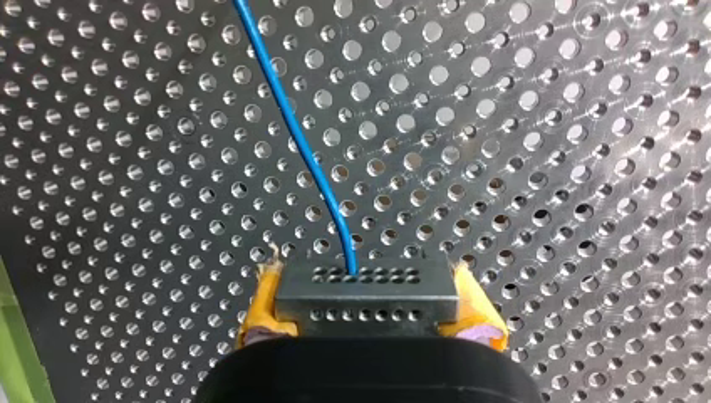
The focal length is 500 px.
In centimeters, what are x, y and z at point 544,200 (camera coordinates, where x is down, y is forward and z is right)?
(-0.8, 25.9, 9.5)

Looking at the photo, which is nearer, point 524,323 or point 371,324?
point 371,324

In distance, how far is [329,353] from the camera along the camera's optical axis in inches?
3.26

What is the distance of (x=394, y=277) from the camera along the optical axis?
0.391ft

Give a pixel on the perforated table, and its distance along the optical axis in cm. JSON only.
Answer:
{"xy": [545, 126], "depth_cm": 24.7}

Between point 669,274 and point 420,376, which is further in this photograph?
point 669,274

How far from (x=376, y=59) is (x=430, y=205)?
0.263ft

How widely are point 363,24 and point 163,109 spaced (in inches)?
4.78

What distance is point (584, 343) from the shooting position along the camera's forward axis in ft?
0.919

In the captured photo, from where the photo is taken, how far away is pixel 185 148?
0.935ft

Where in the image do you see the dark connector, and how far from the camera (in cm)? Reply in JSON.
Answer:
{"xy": [369, 294], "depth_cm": 11.3}

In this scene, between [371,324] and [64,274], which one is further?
[64,274]

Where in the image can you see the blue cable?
[297,133]

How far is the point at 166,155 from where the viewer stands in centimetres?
28.8

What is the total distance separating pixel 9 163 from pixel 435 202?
26.0 centimetres

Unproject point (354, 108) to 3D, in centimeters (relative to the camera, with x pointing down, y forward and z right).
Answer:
(-5.5, 26.0, -0.2)

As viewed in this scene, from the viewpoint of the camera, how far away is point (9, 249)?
1.086ft

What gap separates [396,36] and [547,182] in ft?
0.344

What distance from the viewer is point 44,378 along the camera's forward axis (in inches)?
14.32

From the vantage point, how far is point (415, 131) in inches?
10.19
